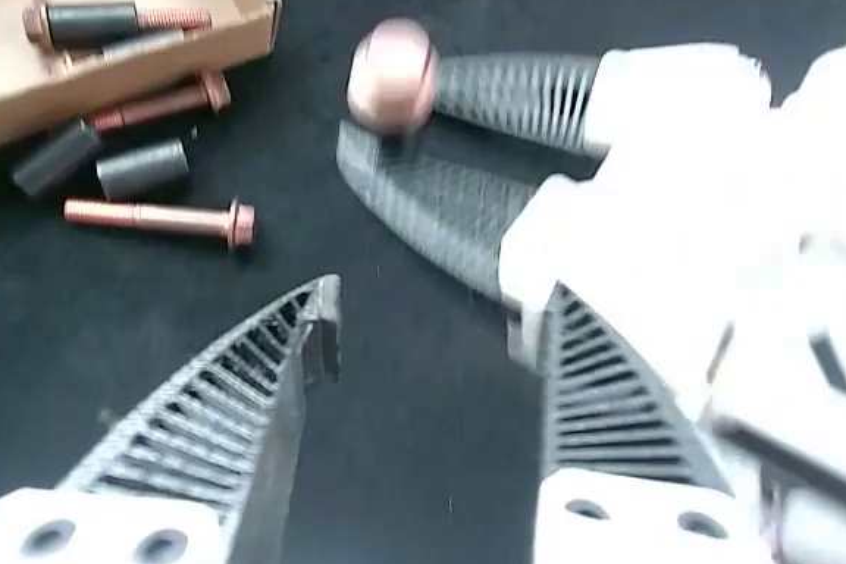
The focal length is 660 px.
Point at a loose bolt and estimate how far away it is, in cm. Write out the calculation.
Position in the image: (159, 219)
Edges: (66, 221), (253, 225)
Size in pixels = √((253 − 66)² + (225 − 221)²) = 187 px
True size ≈ 8.4 cm
Depth = focal length × true size ÷ size in pixels = 660 × 8.4 ÷ 187 = 29.6 cm
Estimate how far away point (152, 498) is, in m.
0.083
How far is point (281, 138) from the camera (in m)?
0.340
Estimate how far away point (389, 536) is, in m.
0.259
